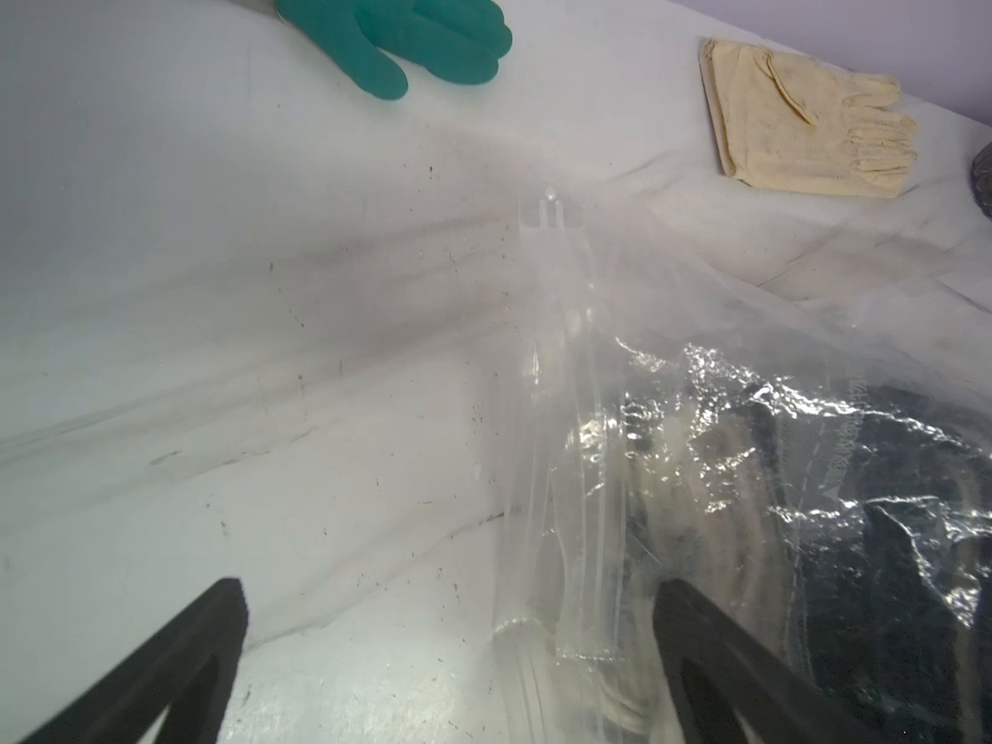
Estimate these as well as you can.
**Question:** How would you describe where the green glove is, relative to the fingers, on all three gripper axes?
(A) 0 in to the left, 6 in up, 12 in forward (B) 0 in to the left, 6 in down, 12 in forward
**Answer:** A

